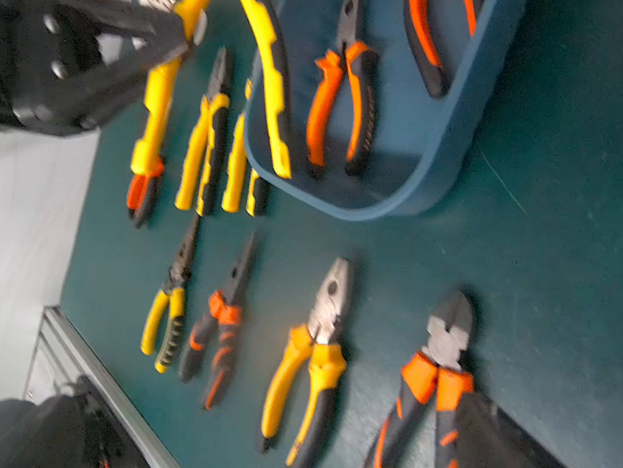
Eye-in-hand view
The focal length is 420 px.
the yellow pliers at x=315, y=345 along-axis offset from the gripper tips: 16 centimetres
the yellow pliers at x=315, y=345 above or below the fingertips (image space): above
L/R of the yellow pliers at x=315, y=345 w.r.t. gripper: right
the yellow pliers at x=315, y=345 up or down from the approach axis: down
